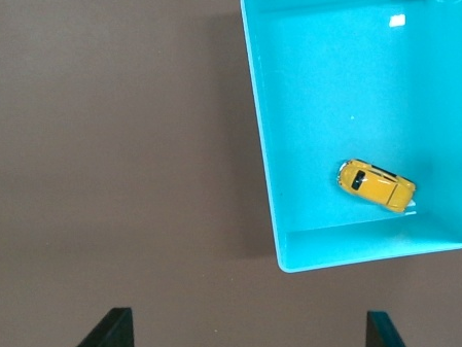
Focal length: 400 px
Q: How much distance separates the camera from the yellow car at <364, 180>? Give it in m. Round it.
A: 0.52 m.
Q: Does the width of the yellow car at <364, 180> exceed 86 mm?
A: No.
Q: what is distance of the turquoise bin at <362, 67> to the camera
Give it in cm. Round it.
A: 52 cm.
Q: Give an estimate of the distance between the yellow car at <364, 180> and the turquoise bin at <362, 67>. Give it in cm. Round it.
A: 15 cm.
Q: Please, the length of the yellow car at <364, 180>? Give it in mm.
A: 105 mm.
